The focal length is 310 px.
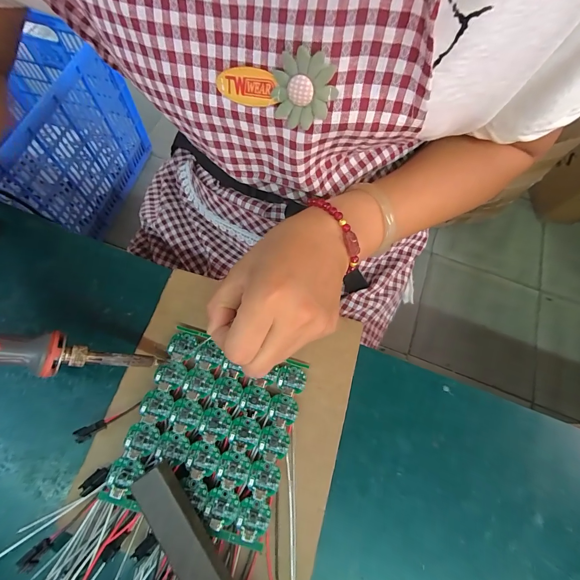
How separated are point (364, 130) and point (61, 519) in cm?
31.4

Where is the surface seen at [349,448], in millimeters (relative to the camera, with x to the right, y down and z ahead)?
(44, 117, 228)

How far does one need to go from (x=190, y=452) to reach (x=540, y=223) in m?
1.465

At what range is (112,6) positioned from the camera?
181 millimetres

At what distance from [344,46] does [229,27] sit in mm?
67

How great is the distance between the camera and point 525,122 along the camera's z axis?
0.225m

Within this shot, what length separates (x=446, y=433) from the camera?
23.8 cm

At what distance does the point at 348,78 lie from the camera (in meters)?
0.168

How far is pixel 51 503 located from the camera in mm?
208

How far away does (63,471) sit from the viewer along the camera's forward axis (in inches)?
8.48

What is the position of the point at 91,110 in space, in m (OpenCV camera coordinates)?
(-0.561, -0.507, 0.873)

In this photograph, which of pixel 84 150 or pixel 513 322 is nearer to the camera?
pixel 84 150

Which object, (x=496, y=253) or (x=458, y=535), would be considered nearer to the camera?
(x=458, y=535)

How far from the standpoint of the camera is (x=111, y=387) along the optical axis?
236 millimetres

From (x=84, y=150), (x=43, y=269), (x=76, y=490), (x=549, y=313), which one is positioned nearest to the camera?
(x=76, y=490)

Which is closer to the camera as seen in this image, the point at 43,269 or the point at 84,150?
the point at 43,269

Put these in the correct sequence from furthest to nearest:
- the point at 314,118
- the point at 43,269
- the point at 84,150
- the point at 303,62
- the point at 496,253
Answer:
the point at 496,253
the point at 84,150
the point at 43,269
the point at 314,118
the point at 303,62

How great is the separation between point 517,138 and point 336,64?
0.164 meters

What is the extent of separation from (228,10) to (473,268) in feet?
4.115

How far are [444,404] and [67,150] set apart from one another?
104.6 cm

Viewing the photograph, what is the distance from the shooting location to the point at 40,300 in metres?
0.259

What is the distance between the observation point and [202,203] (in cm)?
35.4

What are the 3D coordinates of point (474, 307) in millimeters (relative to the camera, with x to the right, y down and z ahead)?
(651, 61, 1090)
